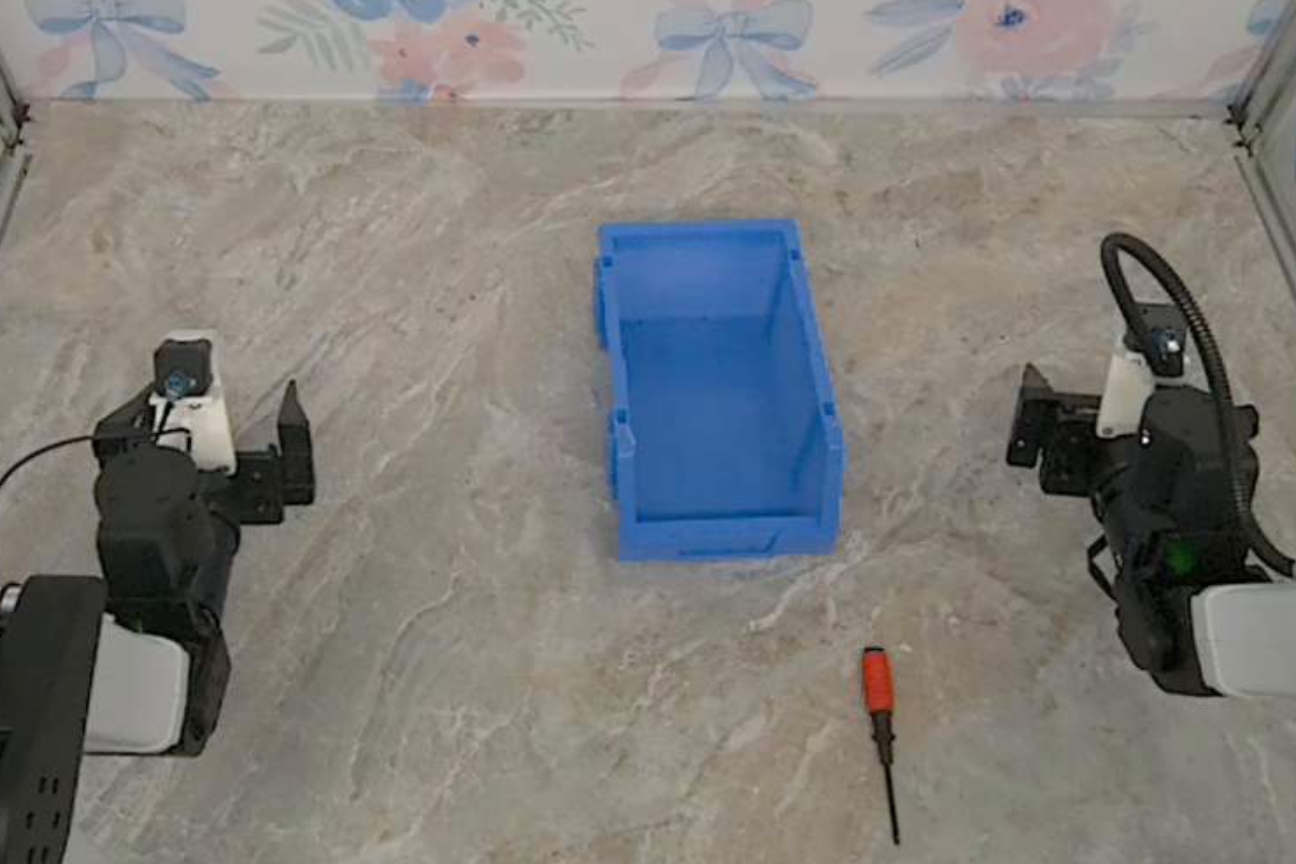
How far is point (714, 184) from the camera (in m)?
1.170
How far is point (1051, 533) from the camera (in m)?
0.953
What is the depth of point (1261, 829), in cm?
83.0
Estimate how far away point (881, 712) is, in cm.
87.0
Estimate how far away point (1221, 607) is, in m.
0.683
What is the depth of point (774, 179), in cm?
117.2
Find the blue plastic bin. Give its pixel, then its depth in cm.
(721, 417), 101.4 cm
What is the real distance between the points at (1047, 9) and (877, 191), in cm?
22.9
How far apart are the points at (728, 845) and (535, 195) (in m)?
0.557
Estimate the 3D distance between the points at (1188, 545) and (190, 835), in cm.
63.1
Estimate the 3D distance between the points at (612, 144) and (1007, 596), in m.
0.515
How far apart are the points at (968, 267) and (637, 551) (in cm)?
40.6
